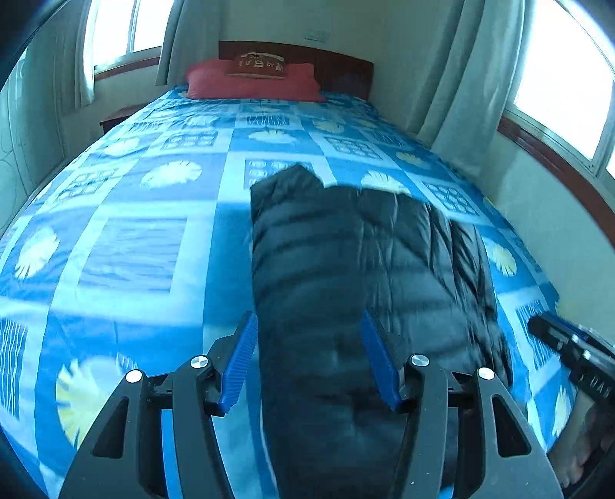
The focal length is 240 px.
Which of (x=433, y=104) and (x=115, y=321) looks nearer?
(x=115, y=321)

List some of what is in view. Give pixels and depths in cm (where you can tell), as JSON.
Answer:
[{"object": "small dark patterned cushion", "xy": [256, 66], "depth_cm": 100.5}, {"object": "blue patterned bedspread", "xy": [131, 246], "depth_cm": 27.1}, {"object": "dark wooden headboard", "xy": [338, 67], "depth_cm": 131.4}, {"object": "dark quilted puffer jacket", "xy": [346, 269]}]

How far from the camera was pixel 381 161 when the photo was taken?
25.48 inches

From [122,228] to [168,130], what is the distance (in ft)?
1.706

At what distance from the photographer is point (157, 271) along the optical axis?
0.850 ft

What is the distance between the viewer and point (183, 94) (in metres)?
1.023

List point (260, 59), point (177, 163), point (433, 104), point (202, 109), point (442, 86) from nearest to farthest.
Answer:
point (177, 163), point (442, 86), point (433, 104), point (202, 109), point (260, 59)

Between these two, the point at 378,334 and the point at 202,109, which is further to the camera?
the point at 202,109

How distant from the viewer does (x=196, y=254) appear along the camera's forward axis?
294 millimetres

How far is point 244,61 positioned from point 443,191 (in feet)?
4.233

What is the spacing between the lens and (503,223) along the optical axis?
0.577 meters

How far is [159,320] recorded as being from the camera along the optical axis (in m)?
0.219

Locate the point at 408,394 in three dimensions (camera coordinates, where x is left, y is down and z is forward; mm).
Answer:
(-32, 45, 62)

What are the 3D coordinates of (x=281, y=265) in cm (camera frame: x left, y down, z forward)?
(2.8, 0.9, 22.8)

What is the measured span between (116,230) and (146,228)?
0.059 metres

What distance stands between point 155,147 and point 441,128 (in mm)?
925

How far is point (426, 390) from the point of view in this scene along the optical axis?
0.189 ft

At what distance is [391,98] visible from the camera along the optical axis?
3.952 ft
